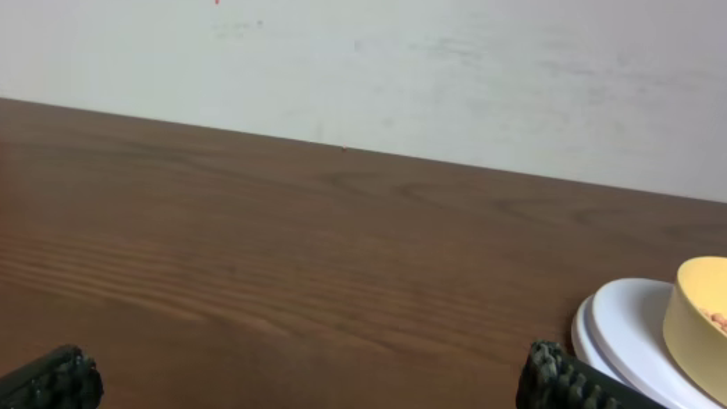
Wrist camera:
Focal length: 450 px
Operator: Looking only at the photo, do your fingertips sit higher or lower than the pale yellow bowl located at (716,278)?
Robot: lower
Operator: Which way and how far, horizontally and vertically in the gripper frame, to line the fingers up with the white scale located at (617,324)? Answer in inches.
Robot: 8.3 right / 5.2 down
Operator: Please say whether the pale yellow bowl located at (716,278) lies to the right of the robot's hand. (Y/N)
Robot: Y
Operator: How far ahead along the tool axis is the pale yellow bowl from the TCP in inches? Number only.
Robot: 7.5
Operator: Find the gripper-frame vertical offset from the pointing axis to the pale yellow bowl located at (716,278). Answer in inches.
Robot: 4.1 down
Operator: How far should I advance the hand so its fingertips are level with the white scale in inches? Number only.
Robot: 6.9
